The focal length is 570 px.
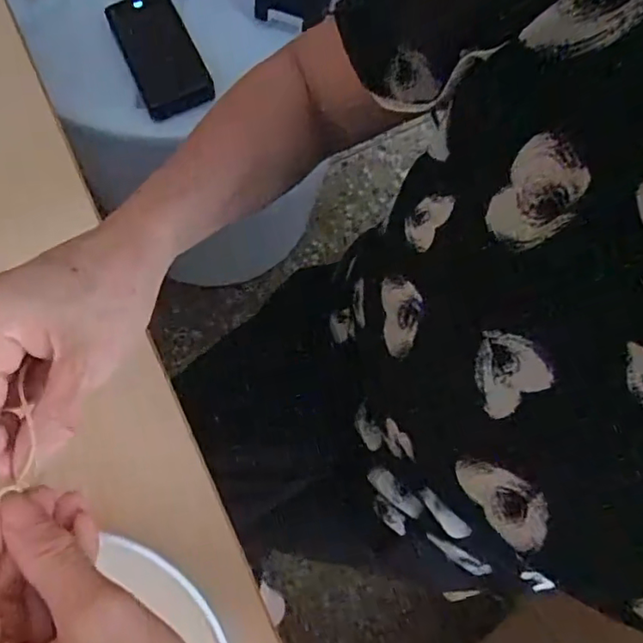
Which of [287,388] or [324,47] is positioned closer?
[324,47]

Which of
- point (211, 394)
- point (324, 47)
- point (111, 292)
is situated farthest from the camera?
point (211, 394)

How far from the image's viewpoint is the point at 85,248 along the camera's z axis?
0.244 m

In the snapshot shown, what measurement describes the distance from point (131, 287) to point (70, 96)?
417 millimetres

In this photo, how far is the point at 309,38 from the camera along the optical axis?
401 mm

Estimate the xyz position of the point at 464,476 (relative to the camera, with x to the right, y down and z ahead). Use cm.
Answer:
(7.6, 8.6, 32.8)

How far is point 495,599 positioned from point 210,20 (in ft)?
2.175

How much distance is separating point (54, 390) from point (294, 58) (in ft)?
0.928

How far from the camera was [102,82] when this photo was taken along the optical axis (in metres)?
0.582

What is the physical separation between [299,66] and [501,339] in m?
0.235

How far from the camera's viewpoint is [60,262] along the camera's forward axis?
9.30 inches

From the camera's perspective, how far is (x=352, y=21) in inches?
13.69

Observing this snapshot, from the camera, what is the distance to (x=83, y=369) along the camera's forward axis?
23.6 cm

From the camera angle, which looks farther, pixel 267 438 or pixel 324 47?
pixel 267 438

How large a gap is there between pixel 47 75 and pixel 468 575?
63.4cm

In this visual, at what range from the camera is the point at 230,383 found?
1.910ft

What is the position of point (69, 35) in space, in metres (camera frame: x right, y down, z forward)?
(-0.278, -0.314, 0.597)

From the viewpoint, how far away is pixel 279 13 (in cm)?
65.7

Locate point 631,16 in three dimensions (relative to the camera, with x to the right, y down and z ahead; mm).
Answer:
(116, -117, 241)

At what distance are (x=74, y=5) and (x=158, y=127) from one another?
0.186 metres

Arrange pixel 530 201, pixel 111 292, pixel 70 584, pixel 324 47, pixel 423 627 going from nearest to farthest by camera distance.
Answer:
1. pixel 70 584
2. pixel 111 292
3. pixel 530 201
4. pixel 324 47
5. pixel 423 627

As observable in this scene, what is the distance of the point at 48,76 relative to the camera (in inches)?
22.14

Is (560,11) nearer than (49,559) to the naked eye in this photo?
No
